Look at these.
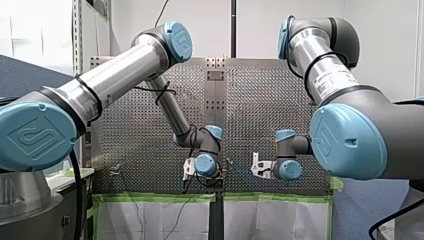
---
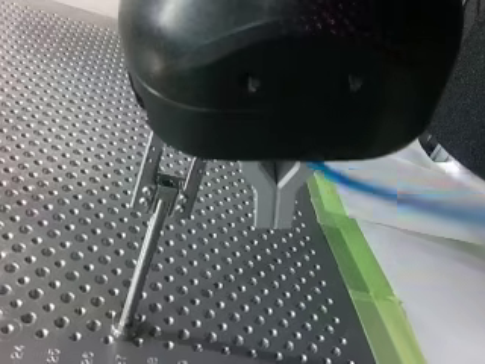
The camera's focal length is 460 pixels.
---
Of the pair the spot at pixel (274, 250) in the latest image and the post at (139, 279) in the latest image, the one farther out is the spot at pixel (274, 250) in the latest image.
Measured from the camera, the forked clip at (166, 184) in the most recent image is 0.241 m away.
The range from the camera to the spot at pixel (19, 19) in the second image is 0.667 m.
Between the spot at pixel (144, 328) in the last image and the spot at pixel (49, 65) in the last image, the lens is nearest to the spot at pixel (144, 328) in the last image.
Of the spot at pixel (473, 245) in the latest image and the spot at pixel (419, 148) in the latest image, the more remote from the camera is the spot at pixel (419, 148) in the latest image.
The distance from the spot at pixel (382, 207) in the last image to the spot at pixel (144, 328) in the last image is 0.362 m.
